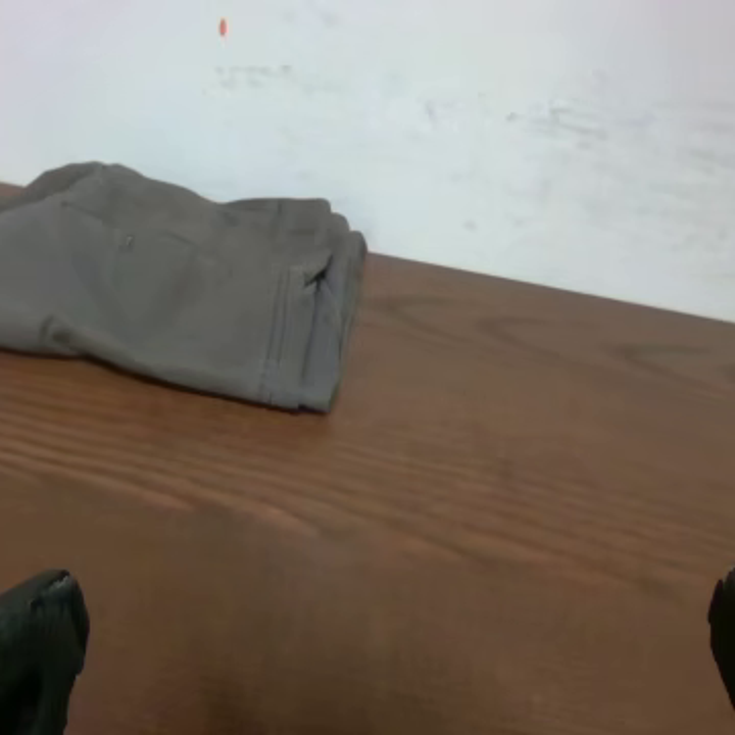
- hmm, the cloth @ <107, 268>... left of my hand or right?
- From what I can see, left.
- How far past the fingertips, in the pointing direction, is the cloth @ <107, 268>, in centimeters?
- Estimated 34.1 centimeters.
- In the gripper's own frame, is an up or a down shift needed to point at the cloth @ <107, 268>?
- It's down in the gripper's frame.
